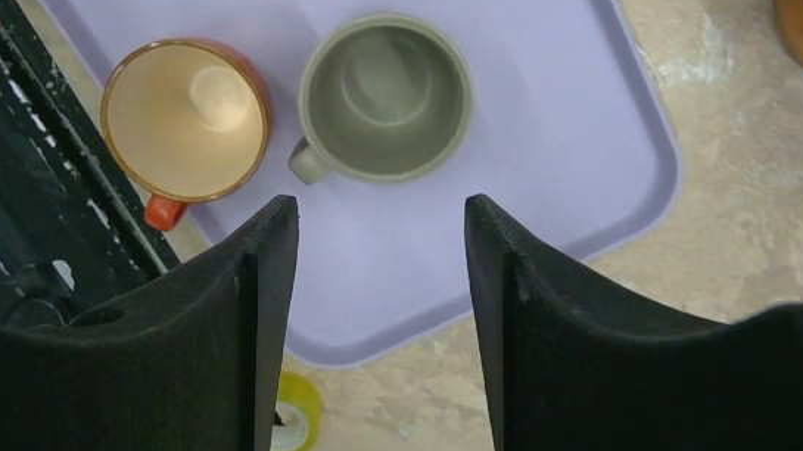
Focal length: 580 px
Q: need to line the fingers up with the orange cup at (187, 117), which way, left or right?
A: Left.
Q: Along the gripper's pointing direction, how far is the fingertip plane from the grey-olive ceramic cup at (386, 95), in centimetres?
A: 10.4 centimetres.
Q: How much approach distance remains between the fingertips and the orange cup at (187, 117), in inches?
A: 3.7 inches.
